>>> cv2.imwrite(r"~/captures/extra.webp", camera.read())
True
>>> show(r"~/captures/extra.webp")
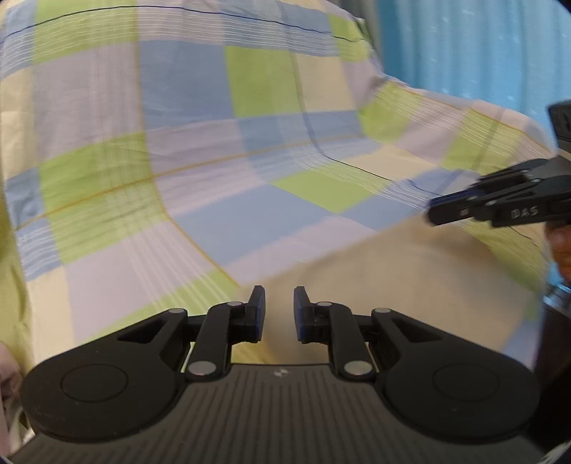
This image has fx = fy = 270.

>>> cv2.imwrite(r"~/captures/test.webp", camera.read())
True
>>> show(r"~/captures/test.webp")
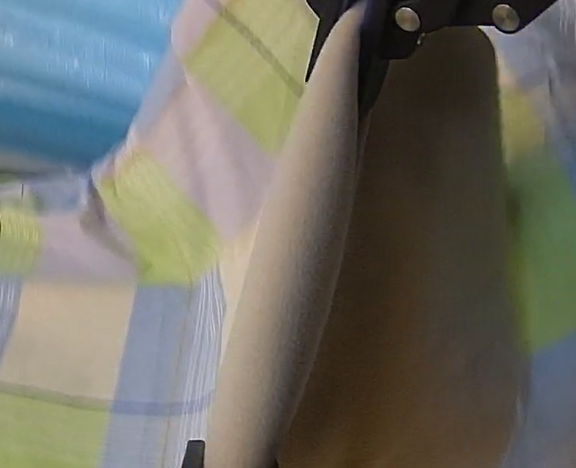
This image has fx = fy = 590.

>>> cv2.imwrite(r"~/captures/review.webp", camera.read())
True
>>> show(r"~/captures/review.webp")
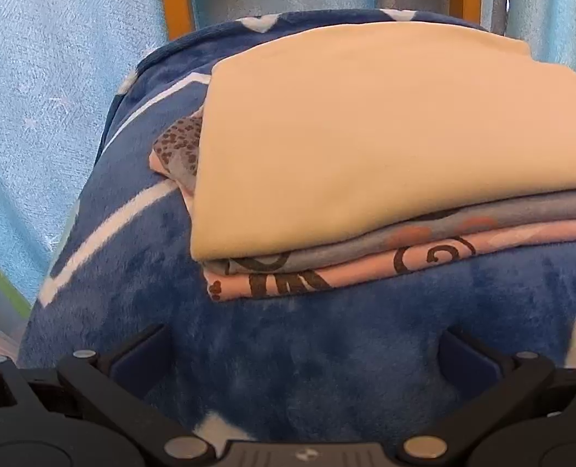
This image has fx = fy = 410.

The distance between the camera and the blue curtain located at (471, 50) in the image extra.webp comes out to 492mm.
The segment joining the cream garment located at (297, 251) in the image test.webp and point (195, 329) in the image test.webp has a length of 609mm.
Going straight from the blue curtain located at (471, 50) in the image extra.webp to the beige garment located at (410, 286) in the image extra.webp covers 777mm.
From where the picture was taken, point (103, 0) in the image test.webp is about 747mm away.
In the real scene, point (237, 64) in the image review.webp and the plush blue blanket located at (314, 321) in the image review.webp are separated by 168mm, point to point.
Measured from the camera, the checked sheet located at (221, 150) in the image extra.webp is 428mm away.
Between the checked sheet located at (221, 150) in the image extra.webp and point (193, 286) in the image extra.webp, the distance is 266mm.
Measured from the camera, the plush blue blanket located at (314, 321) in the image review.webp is 141mm away.
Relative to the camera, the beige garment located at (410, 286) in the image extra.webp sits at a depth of 209mm.
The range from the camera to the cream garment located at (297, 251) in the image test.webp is 119mm.
